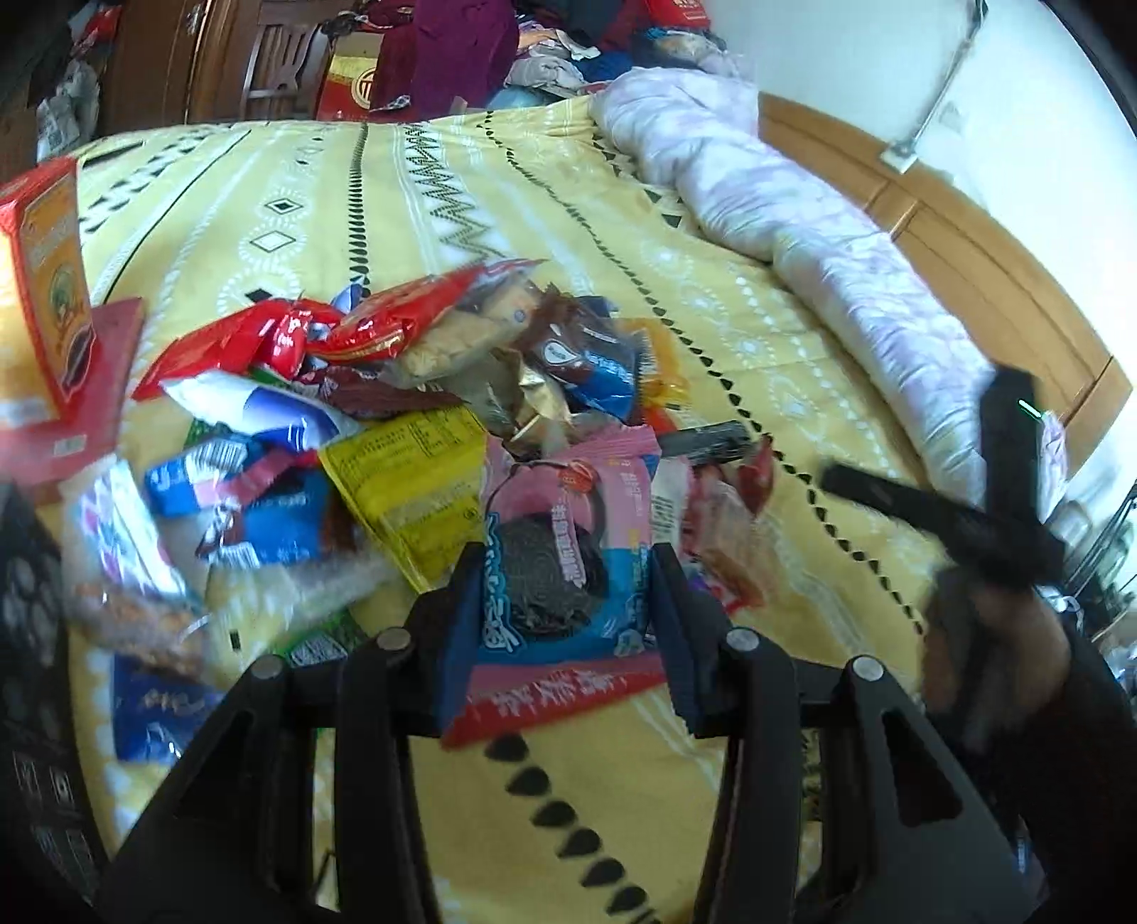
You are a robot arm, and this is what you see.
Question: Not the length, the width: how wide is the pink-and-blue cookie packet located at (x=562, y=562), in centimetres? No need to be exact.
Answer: 4

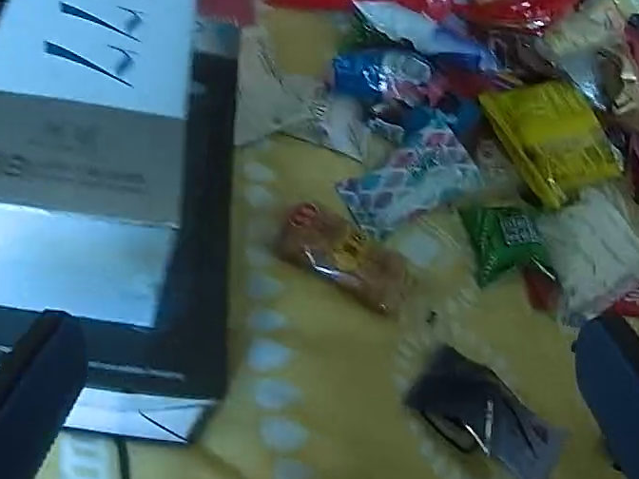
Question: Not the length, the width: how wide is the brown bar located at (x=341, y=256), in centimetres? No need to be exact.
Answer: 3

